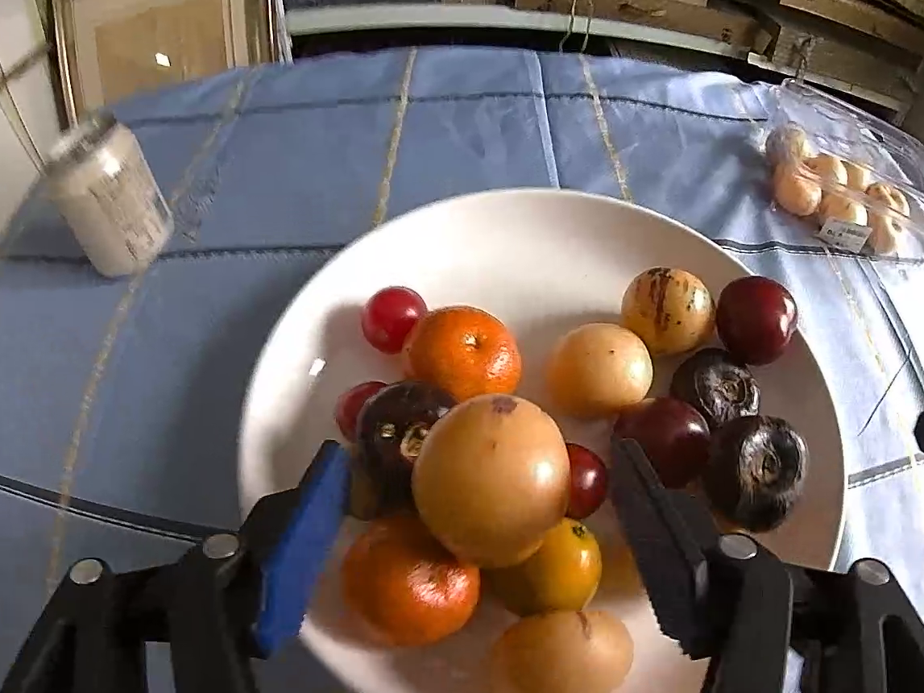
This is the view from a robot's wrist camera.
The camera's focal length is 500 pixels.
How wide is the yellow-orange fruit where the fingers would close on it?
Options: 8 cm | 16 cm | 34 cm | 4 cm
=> 4 cm
